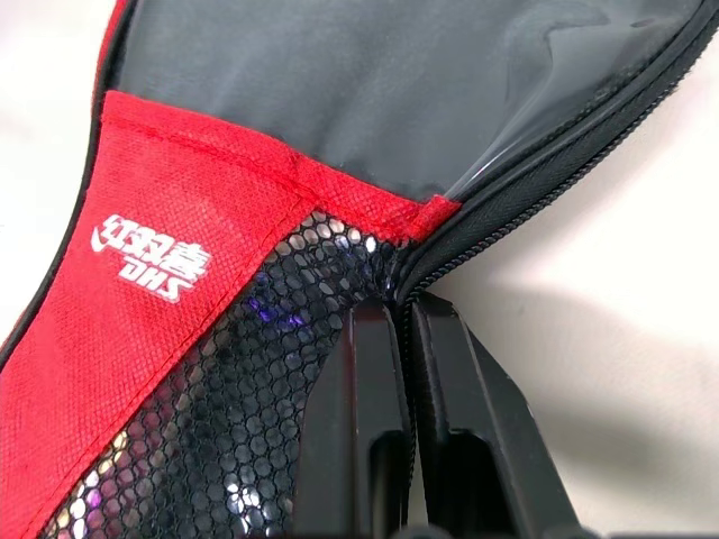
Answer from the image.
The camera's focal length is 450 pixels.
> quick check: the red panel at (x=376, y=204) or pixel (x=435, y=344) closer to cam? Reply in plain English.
Of the two, the red panel at (x=376, y=204) and pixel (x=435, y=344), the one nearest the camera is pixel (x=435, y=344).
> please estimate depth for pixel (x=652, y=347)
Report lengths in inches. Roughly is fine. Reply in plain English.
The camera is separated from pixel (x=652, y=347) by 4 in.
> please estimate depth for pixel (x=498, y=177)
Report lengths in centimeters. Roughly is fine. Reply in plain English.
The camera sees pixel (x=498, y=177) at a depth of 8 cm.
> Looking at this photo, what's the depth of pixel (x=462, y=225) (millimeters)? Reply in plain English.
Pixel (x=462, y=225) has a depth from the camera of 87 mm.
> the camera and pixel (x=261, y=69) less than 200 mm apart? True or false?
True.
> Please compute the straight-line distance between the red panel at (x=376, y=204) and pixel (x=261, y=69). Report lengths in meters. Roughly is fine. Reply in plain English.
Measured in 3D, the distance from the red panel at (x=376, y=204) to pixel (x=261, y=69) is 0.06 m.
